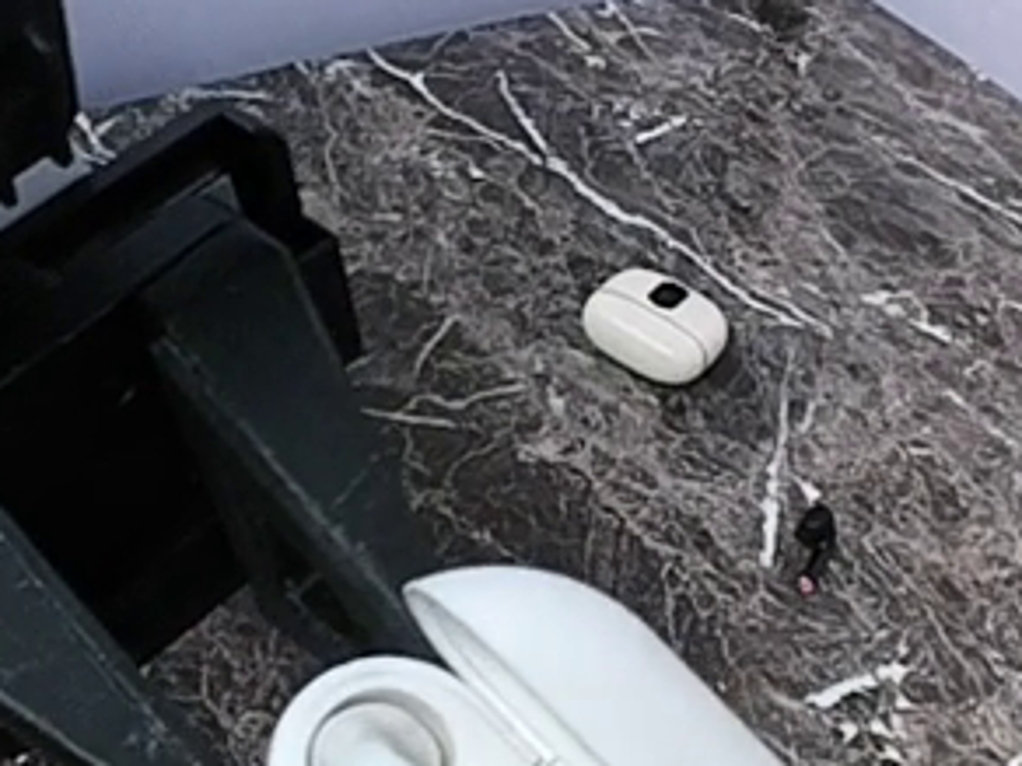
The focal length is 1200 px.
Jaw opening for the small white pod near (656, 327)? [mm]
It measures about 55 mm.
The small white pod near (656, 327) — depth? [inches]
Looks like 17.2 in.
